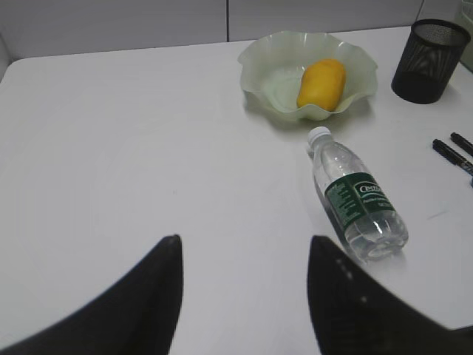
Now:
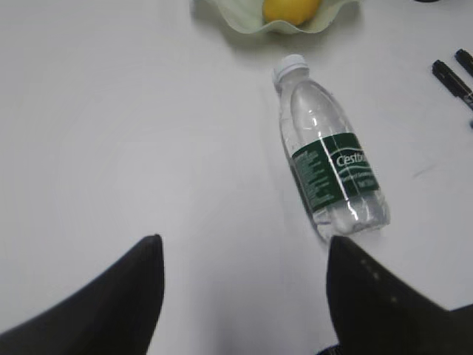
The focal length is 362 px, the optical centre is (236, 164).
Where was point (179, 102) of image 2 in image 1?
[235, 160]
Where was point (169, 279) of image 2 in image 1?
[225, 282]
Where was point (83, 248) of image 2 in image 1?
hidden
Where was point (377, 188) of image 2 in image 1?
[394, 210]
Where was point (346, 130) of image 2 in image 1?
[366, 172]
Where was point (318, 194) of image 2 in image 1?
[347, 214]
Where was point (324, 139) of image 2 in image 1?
[348, 175]
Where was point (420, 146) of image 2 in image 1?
[430, 197]
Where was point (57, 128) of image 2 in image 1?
[145, 174]
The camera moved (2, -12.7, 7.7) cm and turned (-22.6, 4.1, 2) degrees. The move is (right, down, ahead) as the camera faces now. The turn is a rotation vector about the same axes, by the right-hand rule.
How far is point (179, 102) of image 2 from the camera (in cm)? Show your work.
Match in image 1: (235, 160)
Lens distortion: small
With the camera's turn undone = (235, 160) rotated by (22.6, -4.1, -2) degrees = (205, 9)
Parallax in y = 9 − 102 = -93 px
Pixels from centre = 9 − 164 = -155 px
Depth = (focal length × move down − pixels from centre × move ahead) / parallax = (362 × (-12.7) − (-155) × 7.7) / (-93) = (-4597.4 − (-1193.5)) / (-93) = -3403.9 / (-93) = 36.6 cm
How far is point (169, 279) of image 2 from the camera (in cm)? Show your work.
Match in image 1: (225, 282)
Lens distortion: small
With the camera's turn undone = (225, 282) rotated by (22.6, -4.1, -2) degrees = (201, 136)
Parallax in y = 136 − 279 = -143 px
Pixels from centre = 136 − 164 = -28 px
Depth = (focal length × move down − pixels from centre × move ahead) / parallax = (362 × (-12.7) − (-28) × 7.7) / (-143) = (-4597.4 − (-215.6)) / (-143) = -4381.8 / (-143) = 30.6 cm
